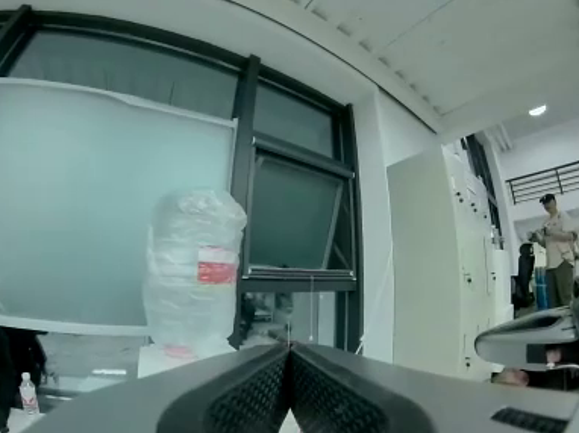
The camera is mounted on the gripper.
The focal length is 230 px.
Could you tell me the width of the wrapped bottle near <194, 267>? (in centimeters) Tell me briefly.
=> Side to side, the width of the wrapped bottle near <194, 267> is about 24 centimeters.
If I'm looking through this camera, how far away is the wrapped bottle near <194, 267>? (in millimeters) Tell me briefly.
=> Along the camera's viewing axis, the wrapped bottle near <194, 267> is 545 millimeters out.
